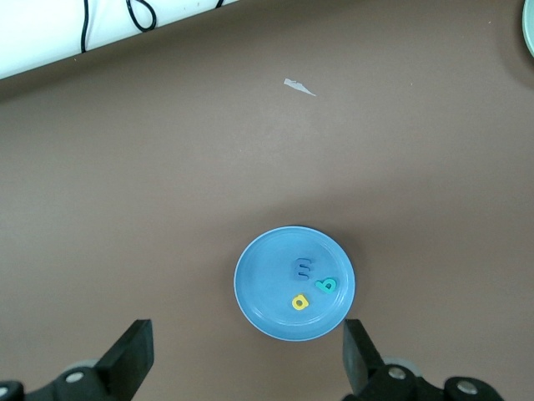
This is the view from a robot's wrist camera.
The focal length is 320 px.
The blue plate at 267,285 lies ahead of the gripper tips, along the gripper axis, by 15 inches.
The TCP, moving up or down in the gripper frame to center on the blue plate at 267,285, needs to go 4 inches down.
